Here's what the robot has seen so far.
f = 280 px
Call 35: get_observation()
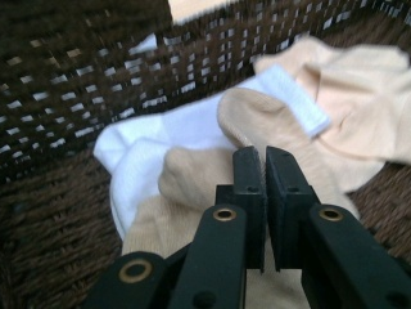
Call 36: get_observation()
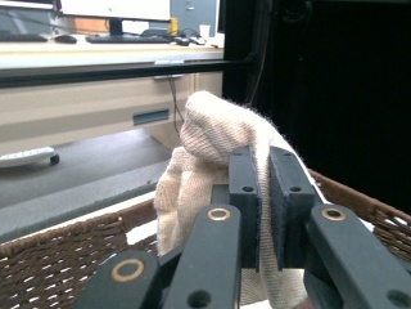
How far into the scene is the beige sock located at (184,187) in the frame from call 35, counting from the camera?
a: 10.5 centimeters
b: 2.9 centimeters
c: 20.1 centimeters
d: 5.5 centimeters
a
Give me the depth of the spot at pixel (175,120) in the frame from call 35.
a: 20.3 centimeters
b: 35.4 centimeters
a
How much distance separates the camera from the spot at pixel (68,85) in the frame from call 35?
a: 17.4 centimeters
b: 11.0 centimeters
a
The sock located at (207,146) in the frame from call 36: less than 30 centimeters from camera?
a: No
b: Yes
b
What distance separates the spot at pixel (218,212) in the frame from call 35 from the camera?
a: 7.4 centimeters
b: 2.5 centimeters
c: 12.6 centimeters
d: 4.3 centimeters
a
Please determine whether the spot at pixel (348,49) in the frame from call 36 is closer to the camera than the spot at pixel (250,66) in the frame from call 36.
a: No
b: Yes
b
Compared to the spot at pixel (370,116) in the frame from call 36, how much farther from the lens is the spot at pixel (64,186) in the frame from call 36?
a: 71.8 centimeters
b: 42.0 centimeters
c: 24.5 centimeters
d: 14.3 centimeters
b
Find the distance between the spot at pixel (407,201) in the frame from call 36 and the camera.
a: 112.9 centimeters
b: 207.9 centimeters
a
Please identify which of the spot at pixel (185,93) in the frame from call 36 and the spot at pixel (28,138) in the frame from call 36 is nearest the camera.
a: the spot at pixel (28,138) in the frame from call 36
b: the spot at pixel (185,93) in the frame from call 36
a
